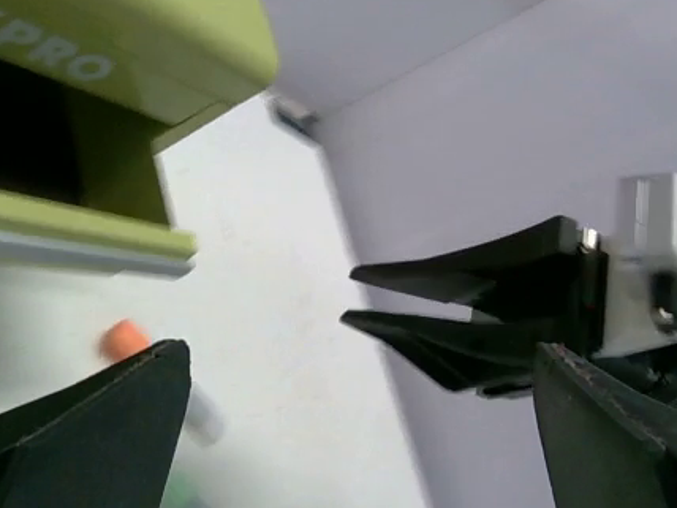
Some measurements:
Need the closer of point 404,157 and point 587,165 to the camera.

Point 587,165.

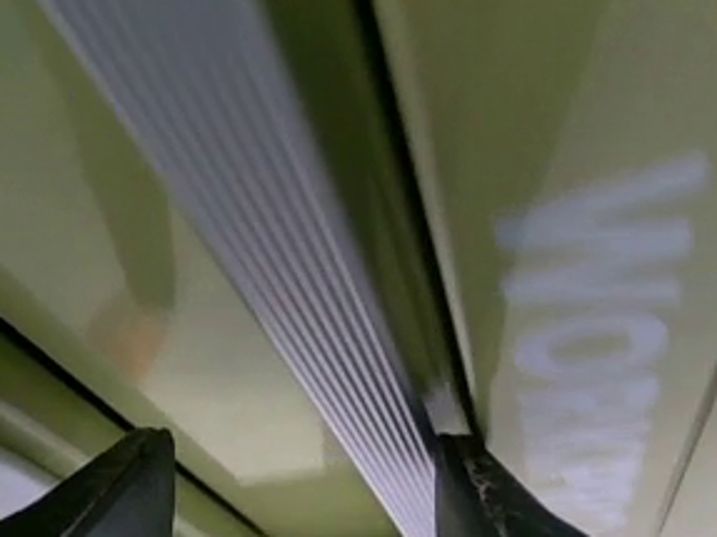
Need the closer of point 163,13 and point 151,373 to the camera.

Point 163,13.

